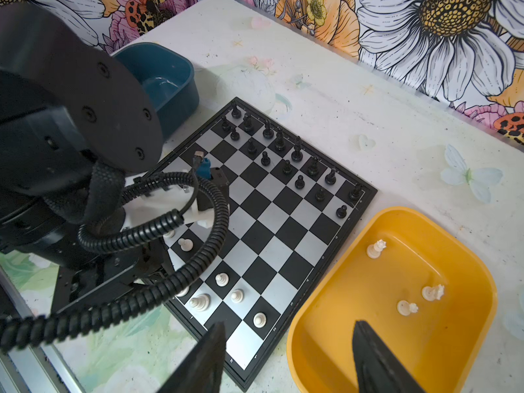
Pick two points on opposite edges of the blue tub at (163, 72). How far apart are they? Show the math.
Real size ~ 16.6 cm
Edges: (141, 43), (187, 118)
Apparent size = sqrt((187 - 141)**2 + (118 - 43)**2) = 88 px
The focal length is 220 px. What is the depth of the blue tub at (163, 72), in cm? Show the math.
Distance = focal length * real size / apparent size = 220 * 16.6 / 88 = 41.5 cm
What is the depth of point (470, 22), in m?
0.376
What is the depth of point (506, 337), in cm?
29.7
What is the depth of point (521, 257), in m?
0.341
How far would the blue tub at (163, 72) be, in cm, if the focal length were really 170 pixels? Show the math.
Distance = focal length * real size / apparent size = 170 * 16.6 / 88 = 32.1 cm
